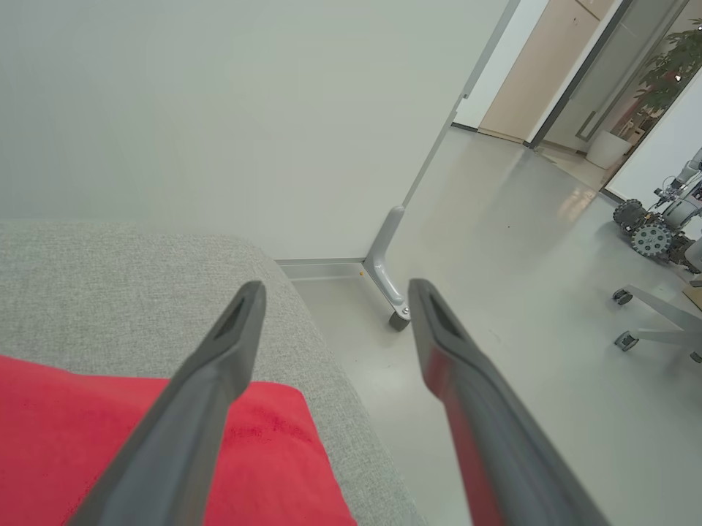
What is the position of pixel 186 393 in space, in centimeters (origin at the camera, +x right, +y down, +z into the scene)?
(-3.2, 2.6, 6.9)

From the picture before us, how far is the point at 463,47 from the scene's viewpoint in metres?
0.621

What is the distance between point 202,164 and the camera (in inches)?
21.51

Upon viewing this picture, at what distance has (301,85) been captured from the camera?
54.0 centimetres

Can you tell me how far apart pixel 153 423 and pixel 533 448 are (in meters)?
0.067

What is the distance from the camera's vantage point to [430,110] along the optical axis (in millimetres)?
678

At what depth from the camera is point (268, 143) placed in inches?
22.65

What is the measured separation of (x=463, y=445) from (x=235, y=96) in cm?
54.5

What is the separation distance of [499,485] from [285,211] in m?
0.652

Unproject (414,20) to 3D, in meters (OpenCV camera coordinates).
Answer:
(0.096, -0.370, 0.551)

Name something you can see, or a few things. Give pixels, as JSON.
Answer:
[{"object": "garment", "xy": [2, 430]}]

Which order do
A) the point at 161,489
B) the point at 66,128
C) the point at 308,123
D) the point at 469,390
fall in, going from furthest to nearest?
the point at 308,123
the point at 66,128
the point at 469,390
the point at 161,489

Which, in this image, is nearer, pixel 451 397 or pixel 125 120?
pixel 451 397

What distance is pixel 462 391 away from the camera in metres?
0.077

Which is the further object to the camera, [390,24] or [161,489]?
[390,24]

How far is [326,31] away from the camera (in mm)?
504

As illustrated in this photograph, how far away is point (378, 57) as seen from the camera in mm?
563

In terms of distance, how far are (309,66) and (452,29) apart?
0.820ft
